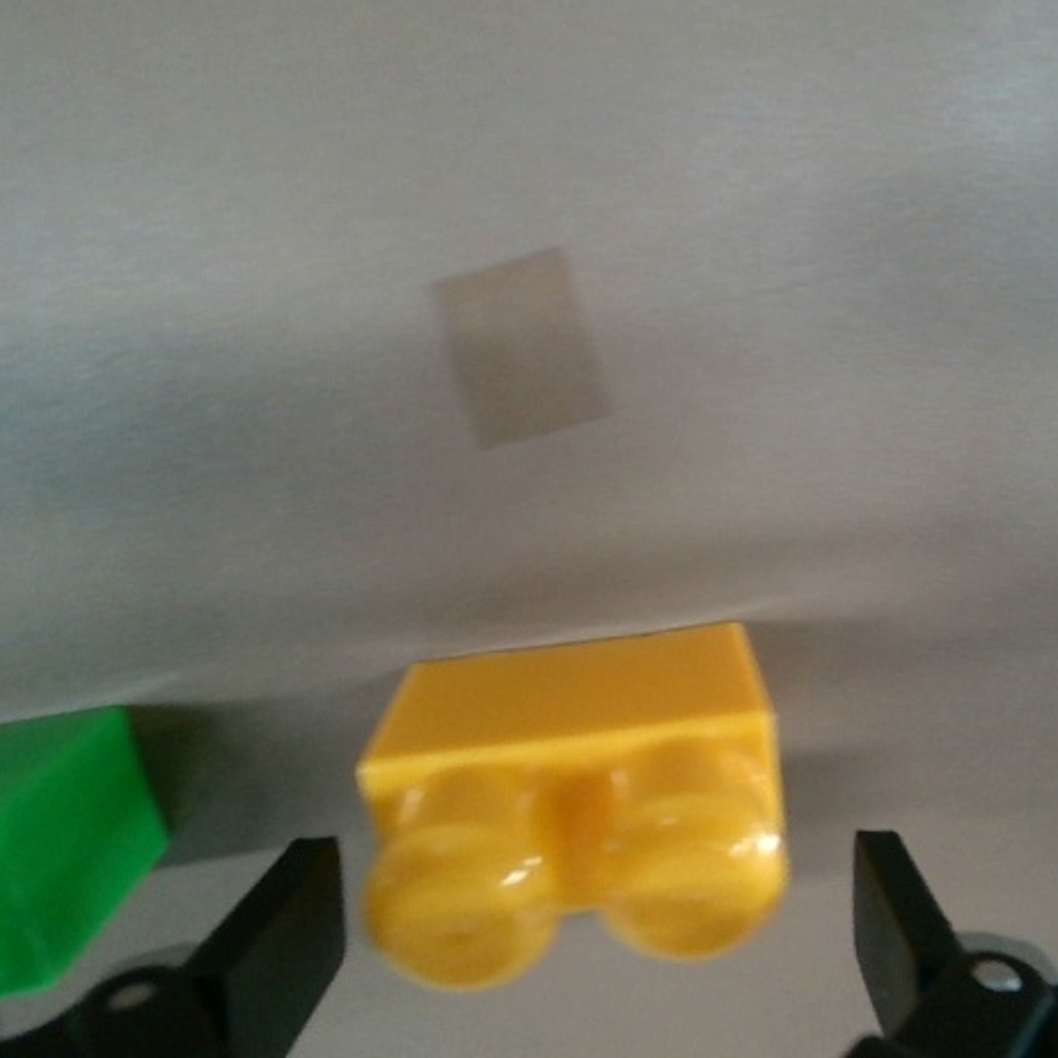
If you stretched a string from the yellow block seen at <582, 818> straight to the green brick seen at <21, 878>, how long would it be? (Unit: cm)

Approximately 9 cm.

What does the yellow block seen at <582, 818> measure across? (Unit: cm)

I'd say 6 cm.

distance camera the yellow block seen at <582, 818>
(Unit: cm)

I'd estimate 13 cm.

